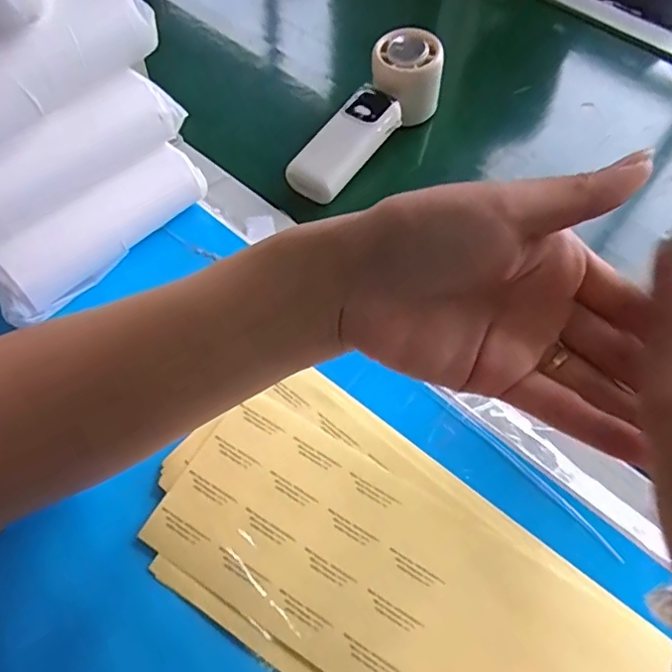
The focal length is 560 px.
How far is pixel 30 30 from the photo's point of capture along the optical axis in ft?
0.917

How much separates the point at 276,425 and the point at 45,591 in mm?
139

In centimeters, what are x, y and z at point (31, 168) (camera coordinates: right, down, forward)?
(-17.1, -9.4, 31.5)

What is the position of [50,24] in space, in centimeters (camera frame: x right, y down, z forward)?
(-14.5, -15.8, 28.6)

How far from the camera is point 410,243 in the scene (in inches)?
7.51

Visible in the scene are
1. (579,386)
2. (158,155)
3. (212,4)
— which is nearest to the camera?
(579,386)

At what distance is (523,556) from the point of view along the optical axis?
0.286m

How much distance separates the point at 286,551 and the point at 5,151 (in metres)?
0.258

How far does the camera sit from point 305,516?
295 millimetres

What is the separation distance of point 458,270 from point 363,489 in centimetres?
15.5

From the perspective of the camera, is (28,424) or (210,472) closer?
(28,424)

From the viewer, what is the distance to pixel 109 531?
290 millimetres

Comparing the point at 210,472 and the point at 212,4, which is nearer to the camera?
the point at 210,472

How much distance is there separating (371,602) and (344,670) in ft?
0.105

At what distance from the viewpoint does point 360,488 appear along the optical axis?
30.5 centimetres

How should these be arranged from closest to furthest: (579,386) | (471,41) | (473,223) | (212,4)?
(473,223) → (579,386) → (471,41) → (212,4)

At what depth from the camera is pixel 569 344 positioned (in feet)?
0.726

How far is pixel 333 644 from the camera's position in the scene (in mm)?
267

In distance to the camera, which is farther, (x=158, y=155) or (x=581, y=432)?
(x=158, y=155)

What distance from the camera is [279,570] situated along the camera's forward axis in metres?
0.282

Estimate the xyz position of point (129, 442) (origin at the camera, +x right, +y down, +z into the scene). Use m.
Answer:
(-0.089, 0.046, 0.242)

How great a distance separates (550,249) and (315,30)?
188.1 cm

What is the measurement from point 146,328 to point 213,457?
10.1 cm
